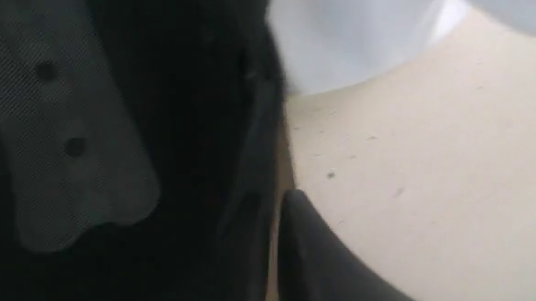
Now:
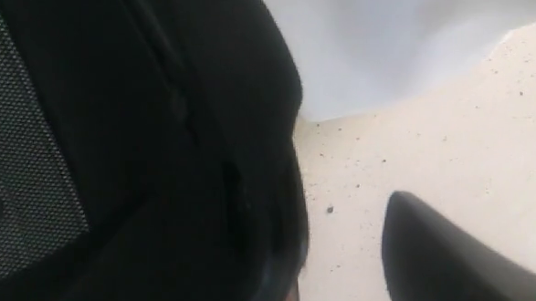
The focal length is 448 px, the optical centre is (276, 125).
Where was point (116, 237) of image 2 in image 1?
on the gripper
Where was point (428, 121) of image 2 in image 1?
[406, 109]
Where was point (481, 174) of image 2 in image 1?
[454, 151]
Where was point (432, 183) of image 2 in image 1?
[413, 157]
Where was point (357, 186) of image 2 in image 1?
[352, 157]
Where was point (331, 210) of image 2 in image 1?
[331, 175]
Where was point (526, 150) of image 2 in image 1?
[491, 133]
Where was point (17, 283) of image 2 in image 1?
on the gripper
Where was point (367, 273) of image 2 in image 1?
[364, 227]
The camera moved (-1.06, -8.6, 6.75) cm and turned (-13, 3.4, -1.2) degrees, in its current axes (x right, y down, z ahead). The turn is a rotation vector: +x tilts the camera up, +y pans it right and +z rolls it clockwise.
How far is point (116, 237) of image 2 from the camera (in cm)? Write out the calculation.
In image 1: it moves with the camera, so can't triangulate
Estimated depth ≈ 8.8 cm
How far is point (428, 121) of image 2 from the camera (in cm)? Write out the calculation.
In image 1: (406, 109)
Lens distortion: small
Without the rotation = (406, 109) rotated by (13, -3.4, 1.2) degrees = (383, 8)
Parallax in y = 8 - 121 = -113 px
Pixels from centre = 8 - 125 = -117 px
Depth = (focal length × move down - pixels from centre × move ahead) / parallax = (448 × (-8.6) - (-117) × 6.75) / (-113) = (-3852.8 - (-789.75)) / (-113) = -3063.05 / (-113) = 27.1 cm
